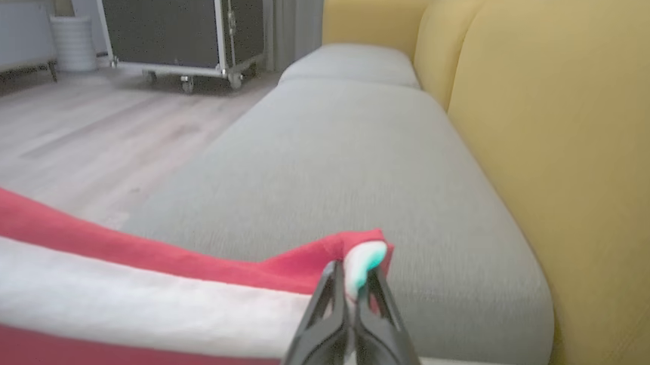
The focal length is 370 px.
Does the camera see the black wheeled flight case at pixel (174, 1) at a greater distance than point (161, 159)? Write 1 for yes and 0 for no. 1
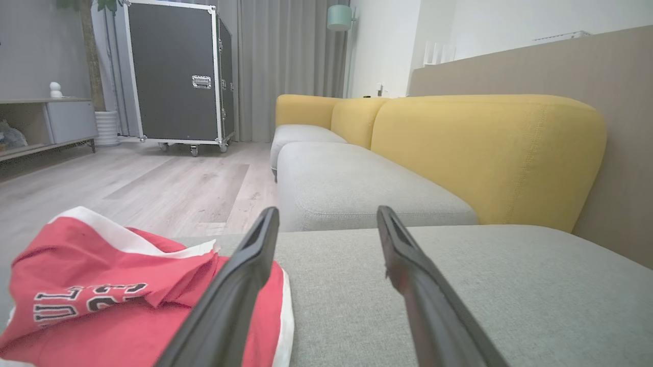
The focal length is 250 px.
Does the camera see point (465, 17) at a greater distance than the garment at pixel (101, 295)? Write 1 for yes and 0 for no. 1
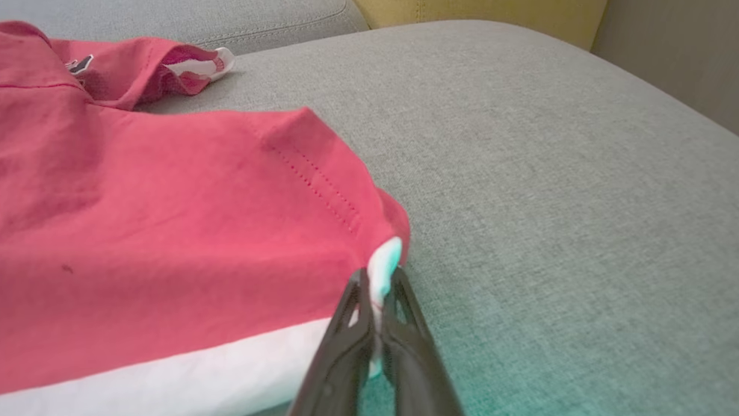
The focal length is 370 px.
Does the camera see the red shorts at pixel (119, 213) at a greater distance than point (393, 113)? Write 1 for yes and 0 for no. 0
